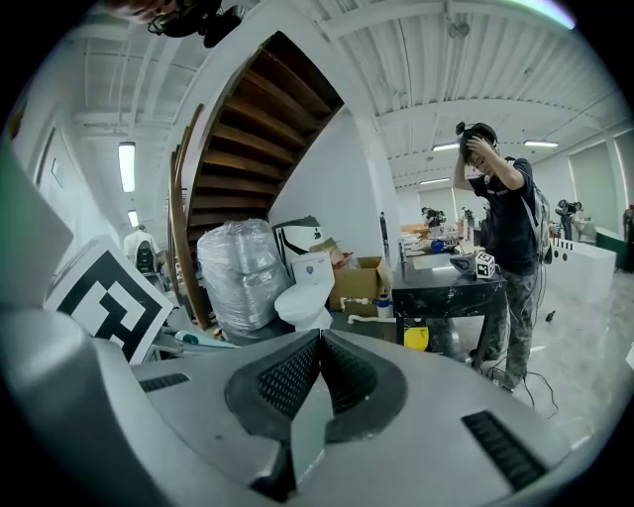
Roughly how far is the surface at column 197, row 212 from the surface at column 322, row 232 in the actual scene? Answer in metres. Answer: around 2.007 m
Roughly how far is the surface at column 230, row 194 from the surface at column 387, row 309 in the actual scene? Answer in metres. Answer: around 2.782 m
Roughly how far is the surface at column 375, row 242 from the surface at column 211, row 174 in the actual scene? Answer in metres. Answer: around 2.529 m
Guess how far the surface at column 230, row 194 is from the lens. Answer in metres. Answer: around 2.144 m
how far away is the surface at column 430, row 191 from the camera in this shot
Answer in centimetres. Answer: around 560.3 cm
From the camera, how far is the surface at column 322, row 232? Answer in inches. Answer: around 96.3 in
